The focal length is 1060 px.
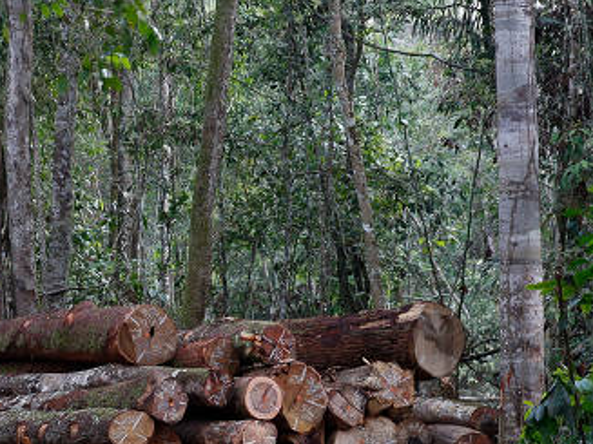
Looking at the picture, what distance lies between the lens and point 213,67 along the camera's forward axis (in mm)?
12507

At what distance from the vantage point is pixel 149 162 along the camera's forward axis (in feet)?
60.7

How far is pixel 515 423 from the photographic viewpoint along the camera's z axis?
370 inches

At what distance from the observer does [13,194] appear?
11796 mm

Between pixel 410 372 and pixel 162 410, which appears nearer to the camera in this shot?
pixel 162 410

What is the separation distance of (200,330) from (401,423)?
2.03 metres

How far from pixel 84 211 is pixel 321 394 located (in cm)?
1012

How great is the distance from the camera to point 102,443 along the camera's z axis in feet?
25.6

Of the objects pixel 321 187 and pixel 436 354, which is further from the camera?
pixel 321 187

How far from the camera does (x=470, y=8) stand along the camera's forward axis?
15.8 meters

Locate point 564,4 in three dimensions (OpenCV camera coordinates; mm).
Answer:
(3568, -2888, 14741)

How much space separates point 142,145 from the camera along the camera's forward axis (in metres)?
17.6

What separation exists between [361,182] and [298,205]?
2591mm

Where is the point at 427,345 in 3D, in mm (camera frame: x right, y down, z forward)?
(1182, 1126, 9679)

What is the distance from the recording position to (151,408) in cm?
803

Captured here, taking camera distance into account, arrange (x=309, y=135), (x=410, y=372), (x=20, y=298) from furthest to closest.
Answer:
(x=309, y=135) > (x=20, y=298) > (x=410, y=372)

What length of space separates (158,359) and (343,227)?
6833 millimetres

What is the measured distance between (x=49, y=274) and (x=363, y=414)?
17.0ft

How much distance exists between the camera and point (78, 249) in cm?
1610

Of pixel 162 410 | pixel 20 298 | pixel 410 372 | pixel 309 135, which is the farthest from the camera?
pixel 309 135

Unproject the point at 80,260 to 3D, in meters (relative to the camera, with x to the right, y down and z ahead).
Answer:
(-3.25, 0.57, 15.75)

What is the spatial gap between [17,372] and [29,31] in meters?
4.00

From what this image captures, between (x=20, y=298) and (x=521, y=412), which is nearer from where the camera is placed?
(x=521, y=412)
